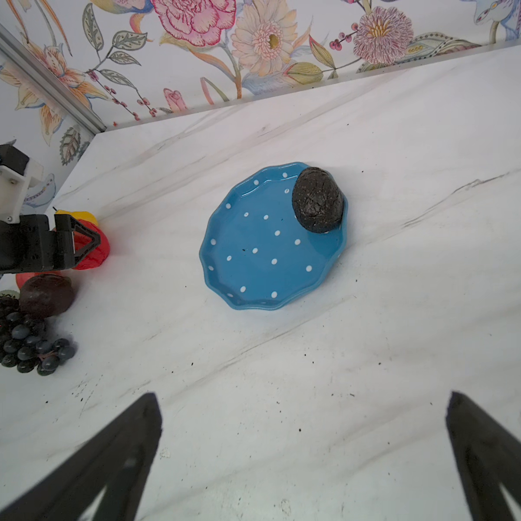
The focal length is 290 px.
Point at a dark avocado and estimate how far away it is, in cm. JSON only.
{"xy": [317, 198], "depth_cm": 30.5}
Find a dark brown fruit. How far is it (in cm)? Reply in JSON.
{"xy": [46, 294], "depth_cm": 41.8}
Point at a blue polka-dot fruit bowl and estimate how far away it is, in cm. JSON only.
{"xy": [265, 244], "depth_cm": 36.8}
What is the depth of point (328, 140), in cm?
43.2
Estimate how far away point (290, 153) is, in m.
0.445
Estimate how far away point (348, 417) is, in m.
0.260
